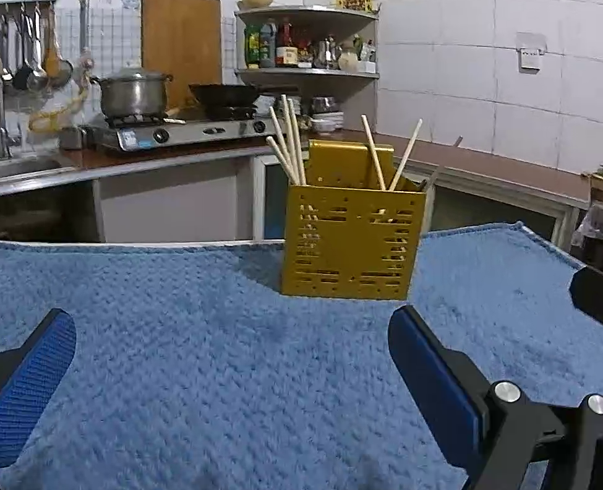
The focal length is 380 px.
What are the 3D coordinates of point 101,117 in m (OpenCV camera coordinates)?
(-0.802, -0.512, 1.336)

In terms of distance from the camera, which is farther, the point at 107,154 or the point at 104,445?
the point at 107,154

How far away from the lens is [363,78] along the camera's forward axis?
1947mm

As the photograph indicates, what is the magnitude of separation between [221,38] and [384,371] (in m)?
1.842

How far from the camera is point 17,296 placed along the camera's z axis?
35.3cm

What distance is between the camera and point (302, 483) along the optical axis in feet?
0.714

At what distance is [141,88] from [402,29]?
4.409 feet

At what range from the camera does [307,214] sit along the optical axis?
405mm

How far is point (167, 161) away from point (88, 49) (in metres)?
0.721

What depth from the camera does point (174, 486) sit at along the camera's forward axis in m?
0.201

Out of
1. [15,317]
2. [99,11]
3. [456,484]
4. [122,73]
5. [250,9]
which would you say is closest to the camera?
[456,484]

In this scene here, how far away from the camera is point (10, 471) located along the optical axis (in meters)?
0.168

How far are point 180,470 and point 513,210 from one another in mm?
1198

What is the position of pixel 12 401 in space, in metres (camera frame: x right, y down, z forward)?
(-0.062, 0.038, 0.062)

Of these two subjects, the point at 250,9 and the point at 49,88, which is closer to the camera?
the point at 49,88

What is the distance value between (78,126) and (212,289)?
48.64 inches

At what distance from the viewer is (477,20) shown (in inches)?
55.97

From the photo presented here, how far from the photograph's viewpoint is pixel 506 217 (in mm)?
1134

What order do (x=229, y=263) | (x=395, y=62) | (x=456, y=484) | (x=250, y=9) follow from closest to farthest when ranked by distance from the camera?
(x=456, y=484), (x=229, y=263), (x=250, y=9), (x=395, y=62)

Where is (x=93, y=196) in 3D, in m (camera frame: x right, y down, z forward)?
(-0.595, -0.133, 0.977)

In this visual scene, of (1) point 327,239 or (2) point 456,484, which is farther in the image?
(1) point 327,239

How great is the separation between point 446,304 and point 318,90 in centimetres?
188.1

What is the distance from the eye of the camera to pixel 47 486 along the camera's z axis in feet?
0.558
